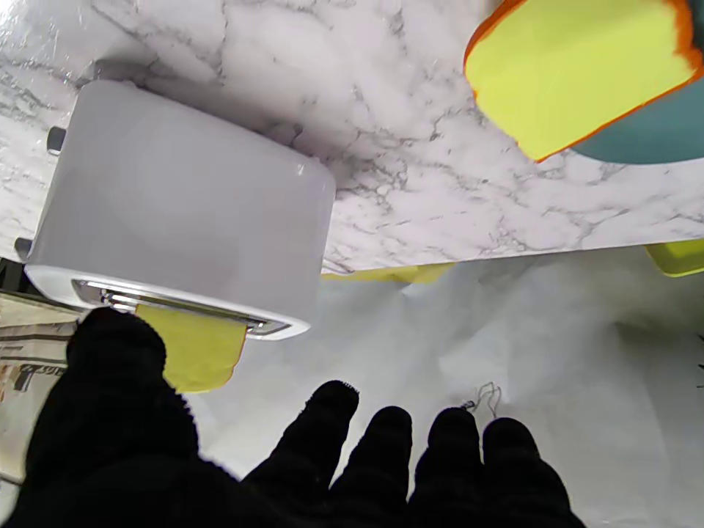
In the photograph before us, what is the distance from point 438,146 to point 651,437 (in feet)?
1.939

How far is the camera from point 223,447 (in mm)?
927

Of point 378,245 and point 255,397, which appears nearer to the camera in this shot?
point 378,245

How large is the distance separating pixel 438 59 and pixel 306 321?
221mm

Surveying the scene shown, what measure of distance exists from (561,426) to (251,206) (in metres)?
0.672

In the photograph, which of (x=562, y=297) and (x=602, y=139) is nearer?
(x=602, y=139)

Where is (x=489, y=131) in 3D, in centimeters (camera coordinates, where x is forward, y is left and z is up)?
(33.8, -11.4, 10.9)

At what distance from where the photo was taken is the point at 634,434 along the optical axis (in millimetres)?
624

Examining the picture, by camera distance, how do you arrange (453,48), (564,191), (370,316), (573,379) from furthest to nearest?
(370,316) → (573,379) → (564,191) → (453,48)

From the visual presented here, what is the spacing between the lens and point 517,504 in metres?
0.090

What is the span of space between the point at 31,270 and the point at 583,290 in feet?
2.780

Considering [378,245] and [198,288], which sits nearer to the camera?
[198,288]

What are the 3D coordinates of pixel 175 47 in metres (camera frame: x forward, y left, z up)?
(0.291, 0.126, 0.155)

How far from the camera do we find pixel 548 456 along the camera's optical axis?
26.71 inches

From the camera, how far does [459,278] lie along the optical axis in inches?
37.58

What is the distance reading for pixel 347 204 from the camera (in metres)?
0.479

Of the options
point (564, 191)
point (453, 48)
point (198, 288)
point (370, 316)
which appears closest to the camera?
point (453, 48)

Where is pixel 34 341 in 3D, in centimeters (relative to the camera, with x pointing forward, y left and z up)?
(168.5, 136.7, -33.3)

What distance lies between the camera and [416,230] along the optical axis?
52.3 cm

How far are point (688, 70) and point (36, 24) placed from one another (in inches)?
16.84

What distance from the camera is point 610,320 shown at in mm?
738

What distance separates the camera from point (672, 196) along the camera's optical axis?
15.53 inches

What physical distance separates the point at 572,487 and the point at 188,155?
728mm
